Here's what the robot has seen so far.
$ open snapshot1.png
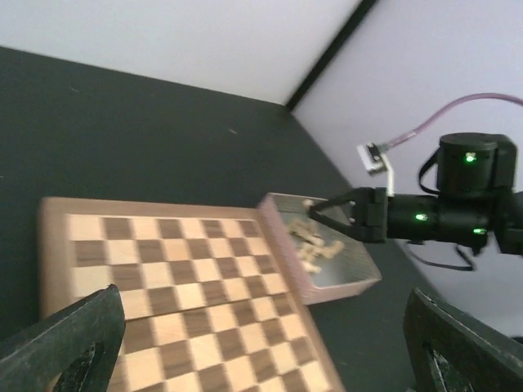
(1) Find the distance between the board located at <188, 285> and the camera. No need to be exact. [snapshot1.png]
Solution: About 35 cm.
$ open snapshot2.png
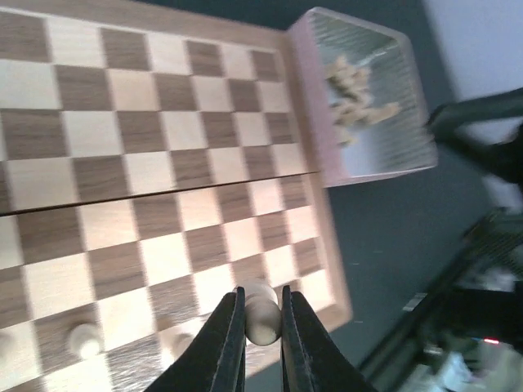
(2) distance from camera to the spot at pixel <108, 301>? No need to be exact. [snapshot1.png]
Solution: About 9 cm.
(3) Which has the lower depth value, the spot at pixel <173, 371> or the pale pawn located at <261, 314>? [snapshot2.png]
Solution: The spot at pixel <173, 371>.
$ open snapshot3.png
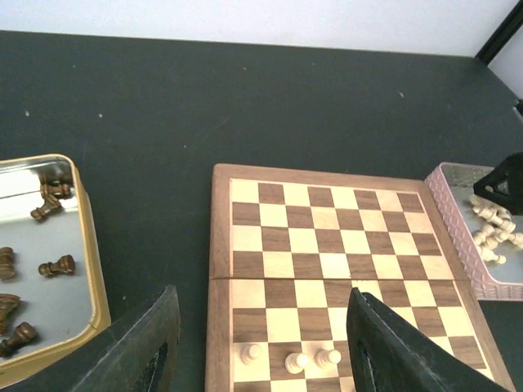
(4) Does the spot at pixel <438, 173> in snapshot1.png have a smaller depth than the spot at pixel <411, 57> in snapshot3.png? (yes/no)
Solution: Yes.
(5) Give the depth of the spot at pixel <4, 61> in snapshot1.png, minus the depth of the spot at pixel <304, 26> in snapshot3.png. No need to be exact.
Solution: -18 cm.
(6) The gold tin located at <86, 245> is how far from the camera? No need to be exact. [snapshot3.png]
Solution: About 27 cm.
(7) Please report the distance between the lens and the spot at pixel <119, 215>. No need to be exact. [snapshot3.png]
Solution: About 35 cm.
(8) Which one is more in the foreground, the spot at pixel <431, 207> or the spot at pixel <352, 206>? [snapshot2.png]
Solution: The spot at pixel <352, 206>.
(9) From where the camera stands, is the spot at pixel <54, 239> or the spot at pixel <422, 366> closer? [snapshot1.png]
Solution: The spot at pixel <422, 366>.
